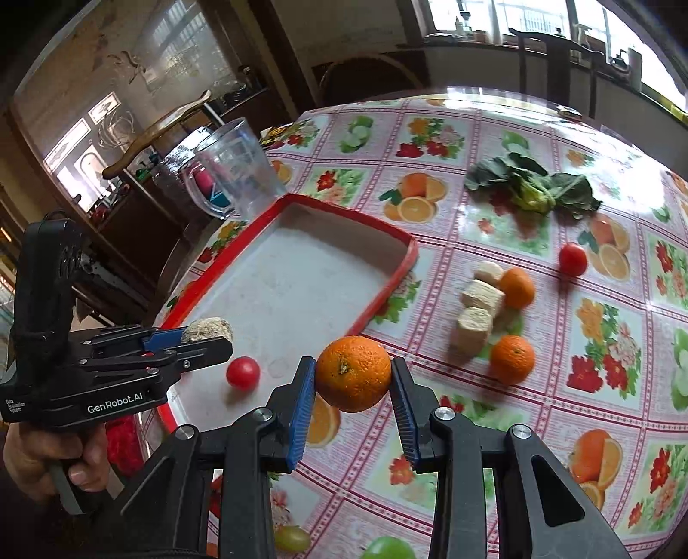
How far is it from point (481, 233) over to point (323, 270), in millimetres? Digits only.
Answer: 174
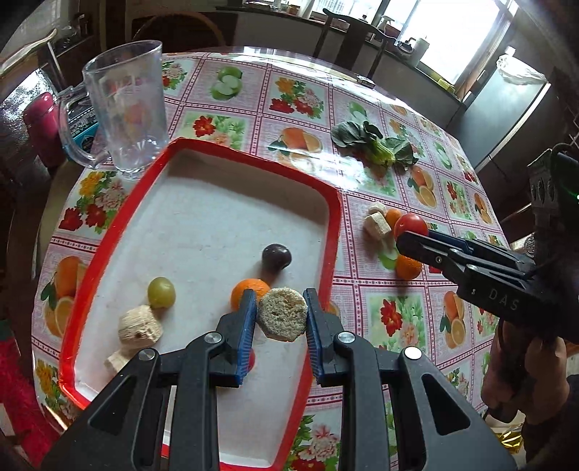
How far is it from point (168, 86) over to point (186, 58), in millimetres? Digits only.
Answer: 89
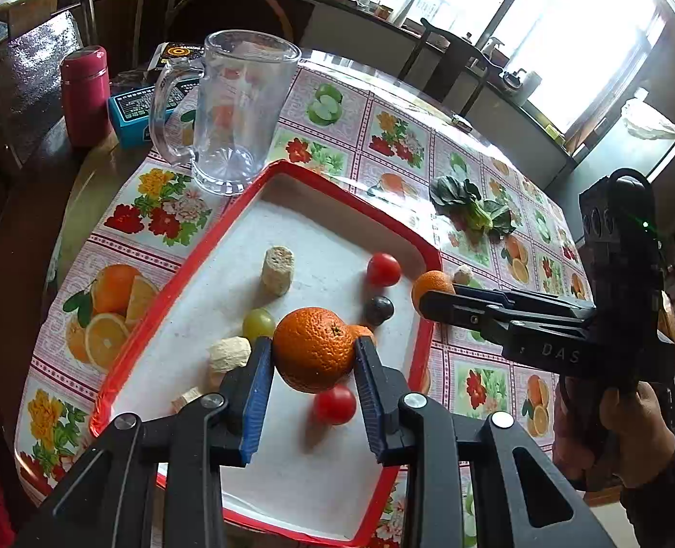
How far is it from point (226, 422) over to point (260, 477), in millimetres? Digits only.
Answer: 145
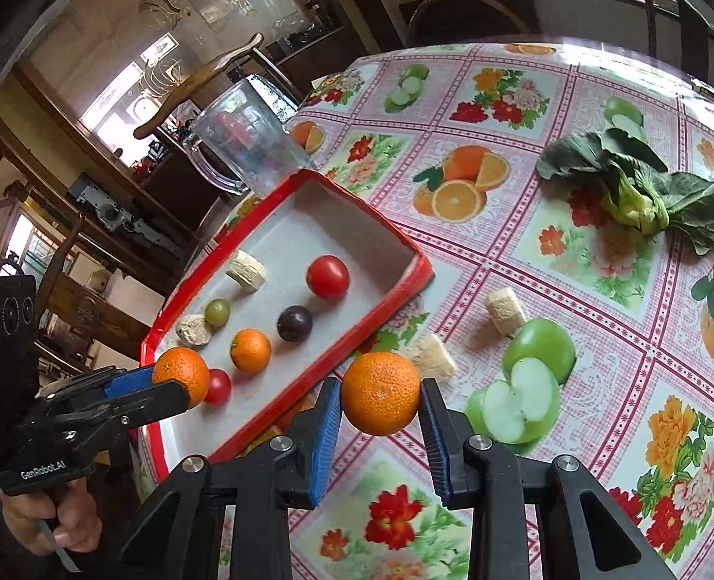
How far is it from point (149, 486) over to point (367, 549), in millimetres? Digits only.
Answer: 285
